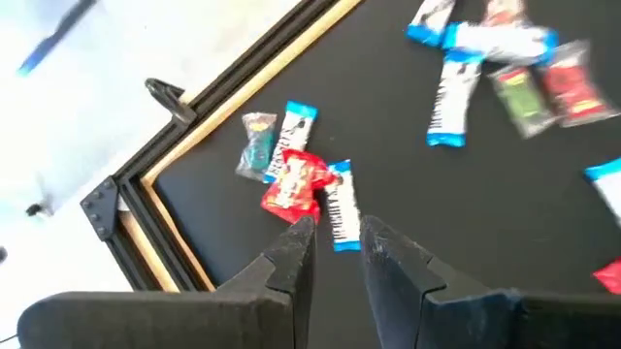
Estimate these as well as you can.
Measured from the camera, the surface at (287,67) is 35 centimetres away.
The direct distance between the surface at (447,206) and the red candy at (294,184) works out to 15 centimetres.
The camera is separated from the red candy at (294,184) by 32 centimetres.
The z-distance from the camera to the surface at (309,142) is 34 centimetres.
The distance between the lens and the surface at (447,206) is 31 centimetres.
The surface at (513,64) appears at a camera distance of 29 centimetres.
Measured from the camera, the surface at (192,170) sits behind the surface at (594,271) by 10 centimetres.
The estimated distance from the surface at (234,104) to the surface at (594,271) is 39 centimetres.
